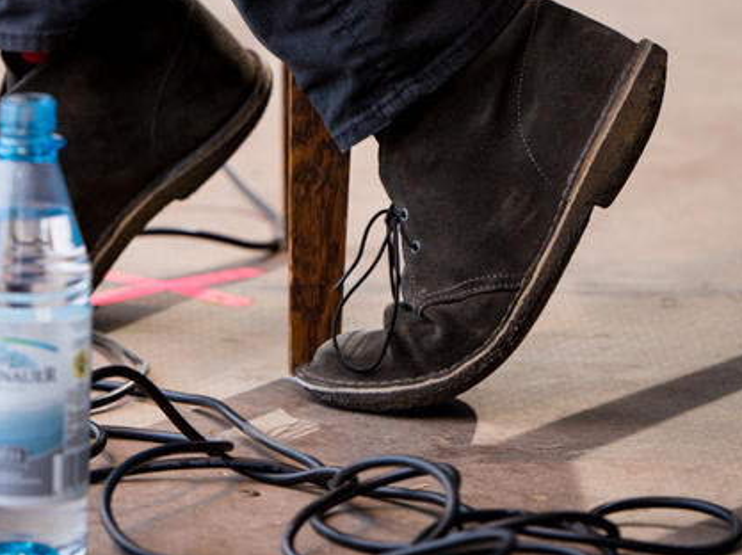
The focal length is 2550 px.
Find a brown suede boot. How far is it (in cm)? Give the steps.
Pixel: (491, 203)
Endpoints: (363, 410), (602, 25)
Size in the image = √((602 − 363)² + (410 − 25)²) = 453 px
Actual size ≈ 24.3 cm
Distance = focal length × actual size / size in the image = 2550 × 24.3 / 453 = 136.8 cm
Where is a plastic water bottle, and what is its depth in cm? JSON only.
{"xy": [22, 360], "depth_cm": 115.7}
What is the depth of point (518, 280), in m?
1.363
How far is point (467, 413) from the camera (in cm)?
142.1
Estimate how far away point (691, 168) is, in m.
1.926
